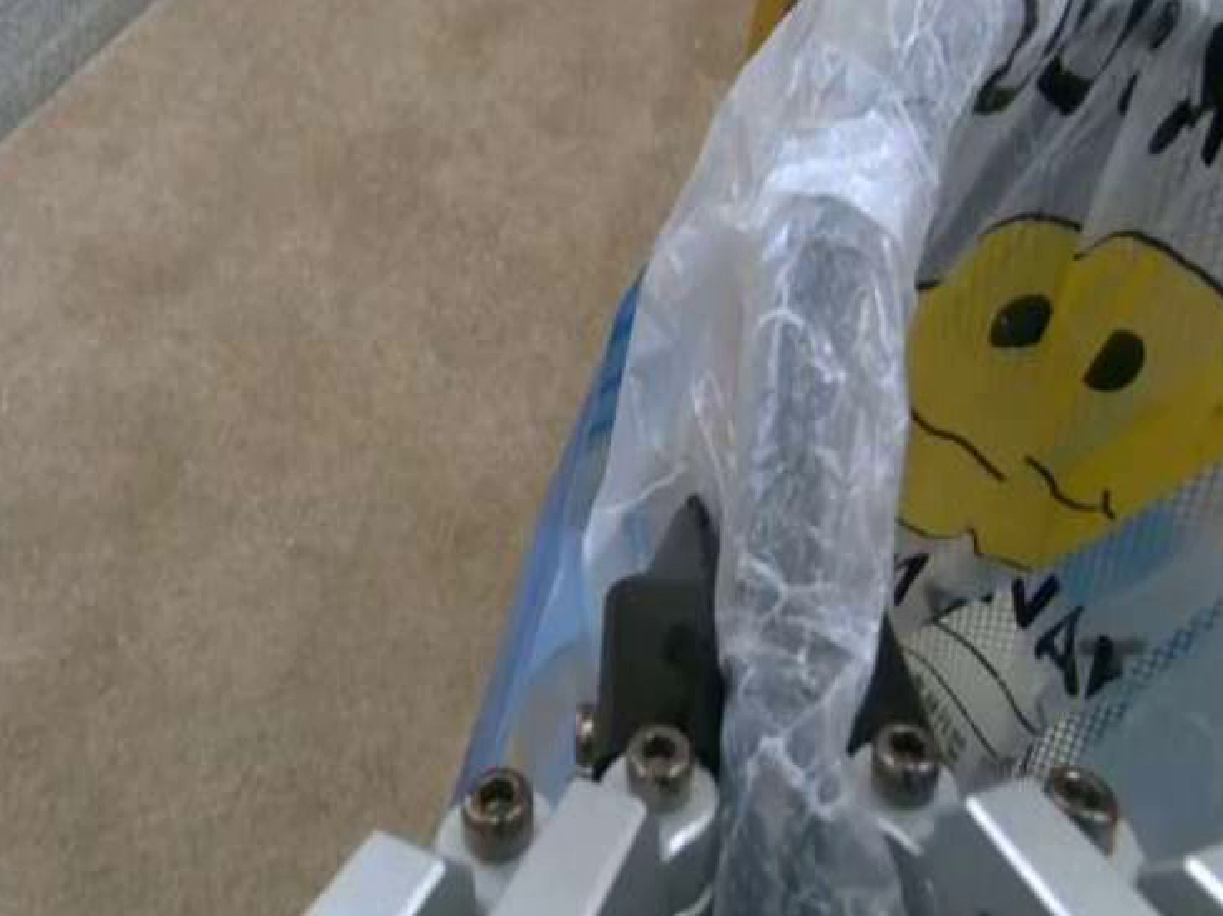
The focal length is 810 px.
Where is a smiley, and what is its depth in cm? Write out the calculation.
Location: (1079, 385)
Opposite edges: (1074, 547), (1090, 246)
Apparent size = √((1090 - 1074)² + (547 - 246)²) = 301 px
Physical size ≈ 6.9 cm
Depth = focal length × physical size / apparent size = 810 × 6.9 / 301 = 18.6 cm
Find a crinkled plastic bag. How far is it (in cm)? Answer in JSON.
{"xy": [1046, 264], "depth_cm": 17.5}
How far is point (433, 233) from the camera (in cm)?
67.1
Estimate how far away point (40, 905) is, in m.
0.405
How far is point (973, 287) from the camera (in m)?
0.179
